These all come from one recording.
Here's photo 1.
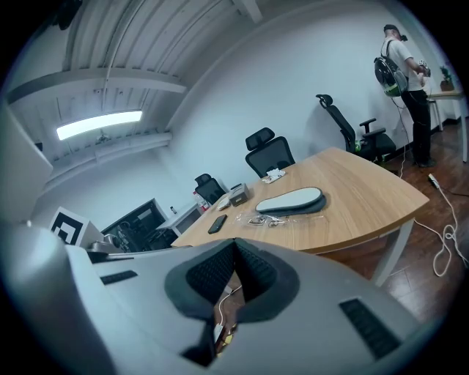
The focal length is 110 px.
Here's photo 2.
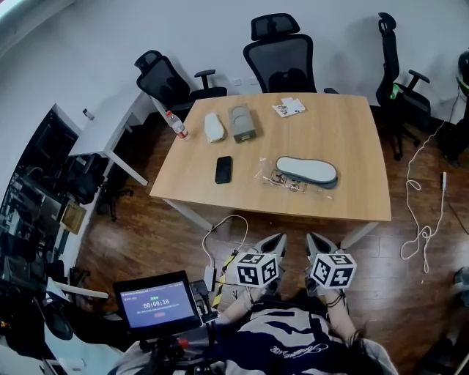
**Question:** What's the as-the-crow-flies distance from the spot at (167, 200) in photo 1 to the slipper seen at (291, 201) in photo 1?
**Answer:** about 2.96 metres

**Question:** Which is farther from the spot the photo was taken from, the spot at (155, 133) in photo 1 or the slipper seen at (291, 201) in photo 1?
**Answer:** the spot at (155, 133) in photo 1

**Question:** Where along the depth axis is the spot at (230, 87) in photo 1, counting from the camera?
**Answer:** about 1.42 metres

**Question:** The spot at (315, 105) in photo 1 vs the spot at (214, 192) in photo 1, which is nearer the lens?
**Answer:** the spot at (315, 105) in photo 1

